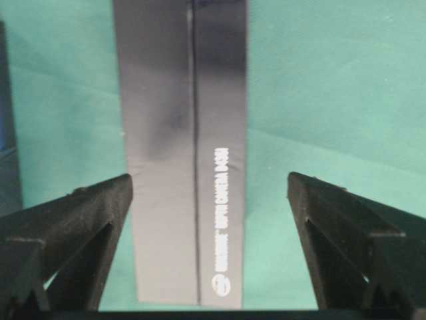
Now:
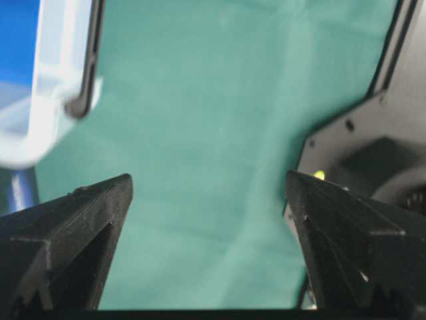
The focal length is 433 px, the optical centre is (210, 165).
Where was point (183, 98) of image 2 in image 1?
out of view
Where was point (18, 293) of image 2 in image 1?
on the gripper
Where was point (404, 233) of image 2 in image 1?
on the gripper
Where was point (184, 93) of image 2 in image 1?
out of view
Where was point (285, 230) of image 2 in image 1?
out of view
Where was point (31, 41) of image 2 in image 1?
out of view
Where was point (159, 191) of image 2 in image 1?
out of view
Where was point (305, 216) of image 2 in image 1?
on the gripper
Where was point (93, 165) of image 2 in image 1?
[356, 66]
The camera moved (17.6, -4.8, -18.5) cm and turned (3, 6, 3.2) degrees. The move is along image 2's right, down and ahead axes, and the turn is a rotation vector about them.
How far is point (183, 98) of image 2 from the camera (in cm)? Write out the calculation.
In image 1: out of view, so can't triangulate
Depth by eye ≈ 43.1 cm
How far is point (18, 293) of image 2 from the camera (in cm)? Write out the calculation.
In image 1: it moves with the camera, so can't triangulate
Depth by eye ≈ 8.1 cm
